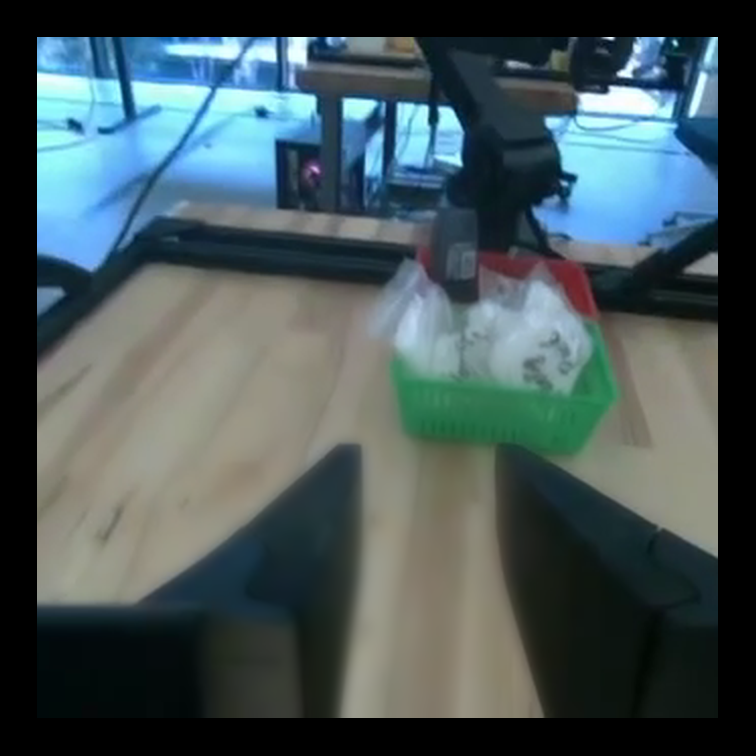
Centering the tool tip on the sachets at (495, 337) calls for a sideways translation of 71 millimetres to the right.
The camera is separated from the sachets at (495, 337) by 459 millimetres.
